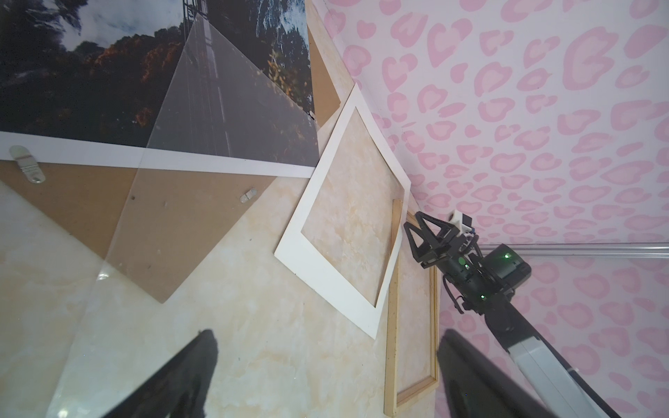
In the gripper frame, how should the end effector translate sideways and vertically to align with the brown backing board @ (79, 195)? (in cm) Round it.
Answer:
The sideways and vertical offset from the gripper's axis to the brown backing board @ (79, 195) is 17 cm to the left and 2 cm up.
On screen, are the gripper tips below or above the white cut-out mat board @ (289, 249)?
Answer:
In the photo, the gripper tips are below the white cut-out mat board @ (289, 249).
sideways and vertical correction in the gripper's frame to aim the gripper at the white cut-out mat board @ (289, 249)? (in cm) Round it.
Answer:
It's 5 cm to the left and 10 cm down in the gripper's frame.
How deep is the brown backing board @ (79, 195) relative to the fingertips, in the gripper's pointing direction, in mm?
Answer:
93 mm more.
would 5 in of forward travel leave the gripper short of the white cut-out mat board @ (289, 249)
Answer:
yes
